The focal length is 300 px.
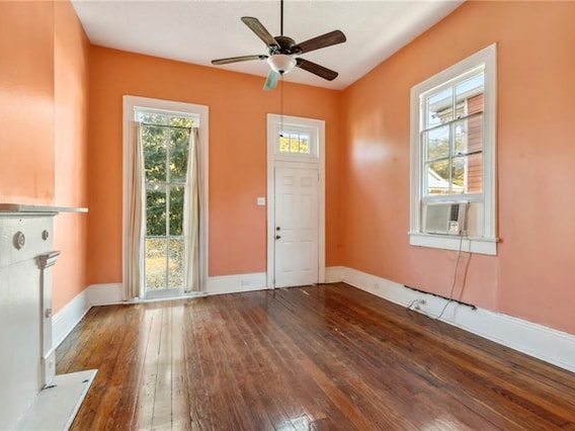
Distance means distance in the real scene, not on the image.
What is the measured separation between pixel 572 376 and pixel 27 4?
4893 millimetres

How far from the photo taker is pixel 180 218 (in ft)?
15.0

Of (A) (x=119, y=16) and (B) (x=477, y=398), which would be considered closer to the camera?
(B) (x=477, y=398)

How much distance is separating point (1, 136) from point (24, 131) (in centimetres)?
34

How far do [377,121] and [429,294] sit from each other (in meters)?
2.64

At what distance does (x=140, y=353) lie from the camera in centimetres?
271

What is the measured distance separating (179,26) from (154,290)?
3.50m

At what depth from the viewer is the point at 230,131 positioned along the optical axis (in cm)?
476

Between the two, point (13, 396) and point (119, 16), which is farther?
point (119, 16)

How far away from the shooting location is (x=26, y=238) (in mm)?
1801

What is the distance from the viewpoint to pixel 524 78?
2.59m

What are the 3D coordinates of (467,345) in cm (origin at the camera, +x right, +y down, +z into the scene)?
(166, 120, 271)

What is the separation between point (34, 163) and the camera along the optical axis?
2460mm

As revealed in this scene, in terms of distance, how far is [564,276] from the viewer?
2.31 metres

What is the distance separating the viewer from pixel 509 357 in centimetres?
245

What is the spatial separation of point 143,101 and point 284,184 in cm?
237

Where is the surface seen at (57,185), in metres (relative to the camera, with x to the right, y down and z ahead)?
(-2.15, -0.28, 2.93)

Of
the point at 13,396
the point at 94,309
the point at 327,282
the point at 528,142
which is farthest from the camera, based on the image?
the point at 327,282

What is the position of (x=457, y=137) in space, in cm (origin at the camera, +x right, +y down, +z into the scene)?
(191, -88, 331)

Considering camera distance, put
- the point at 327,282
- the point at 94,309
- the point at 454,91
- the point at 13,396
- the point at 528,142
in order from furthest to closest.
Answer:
1. the point at 327,282
2. the point at 94,309
3. the point at 454,91
4. the point at 528,142
5. the point at 13,396

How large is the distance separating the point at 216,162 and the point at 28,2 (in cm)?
260

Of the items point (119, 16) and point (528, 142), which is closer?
point (528, 142)

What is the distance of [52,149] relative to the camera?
2826mm
